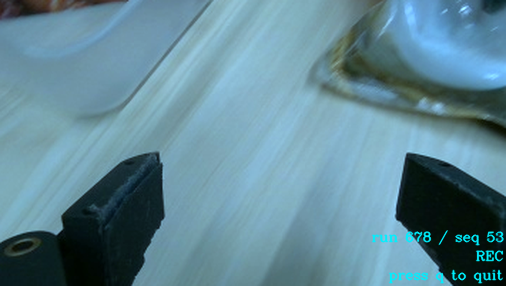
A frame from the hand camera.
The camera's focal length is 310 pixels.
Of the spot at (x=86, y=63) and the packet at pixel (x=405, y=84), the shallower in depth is the spot at (x=86, y=63).
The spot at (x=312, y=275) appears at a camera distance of 127 mm.
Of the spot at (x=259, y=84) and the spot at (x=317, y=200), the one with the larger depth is the spot at (x=259, y=84).
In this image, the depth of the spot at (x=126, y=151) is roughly 146 mm.
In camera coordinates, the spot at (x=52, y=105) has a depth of 154 mm.
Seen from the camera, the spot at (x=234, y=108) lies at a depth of 162 mm.
